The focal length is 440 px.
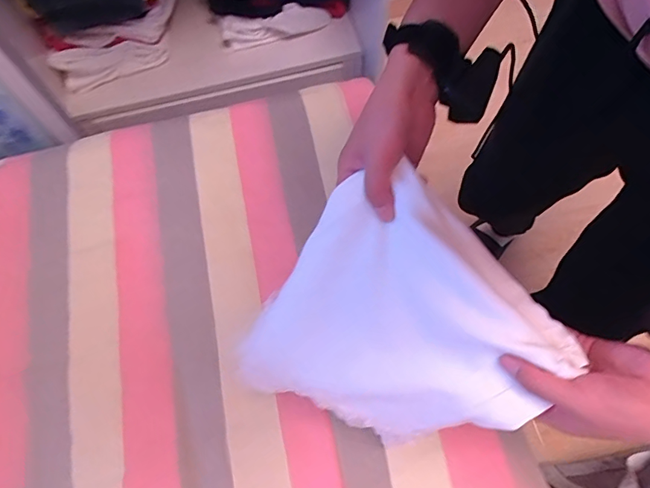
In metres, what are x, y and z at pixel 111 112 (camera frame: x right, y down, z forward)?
(-0.507, -0.312, 1.048)

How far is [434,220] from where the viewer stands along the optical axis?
0.380m

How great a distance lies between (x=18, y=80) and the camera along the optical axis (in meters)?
0.848

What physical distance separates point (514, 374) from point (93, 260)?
69.2 cm

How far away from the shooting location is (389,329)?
16.39 inches

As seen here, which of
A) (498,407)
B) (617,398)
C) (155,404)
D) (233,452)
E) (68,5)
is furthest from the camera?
(68,5)

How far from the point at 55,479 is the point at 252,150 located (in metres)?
0.620

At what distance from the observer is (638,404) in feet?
1.009

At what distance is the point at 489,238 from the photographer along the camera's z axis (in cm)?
113.3

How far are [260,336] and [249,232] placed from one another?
0.288 m

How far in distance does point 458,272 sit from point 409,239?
0.050 meters

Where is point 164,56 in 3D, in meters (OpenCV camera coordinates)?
(-0.387, -0.453, 1.066)

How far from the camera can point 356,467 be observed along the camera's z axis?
65.0cm

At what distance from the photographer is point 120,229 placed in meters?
0.779

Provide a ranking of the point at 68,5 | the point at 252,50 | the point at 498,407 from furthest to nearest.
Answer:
the point at 252,50, the point at 68,5, the point at 498,407

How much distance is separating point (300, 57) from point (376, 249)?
0.809m

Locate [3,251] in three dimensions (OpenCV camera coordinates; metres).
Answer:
(-0.550, 0.013, 0.758)

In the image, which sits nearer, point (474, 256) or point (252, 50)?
point (474, 256)

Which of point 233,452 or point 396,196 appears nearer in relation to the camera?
point 396,196

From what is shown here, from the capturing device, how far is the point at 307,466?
644mm

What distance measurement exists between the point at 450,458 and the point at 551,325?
0.364 meters

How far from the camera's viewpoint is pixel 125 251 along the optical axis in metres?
0.777

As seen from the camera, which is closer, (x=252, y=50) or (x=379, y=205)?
(x=379, y=205)
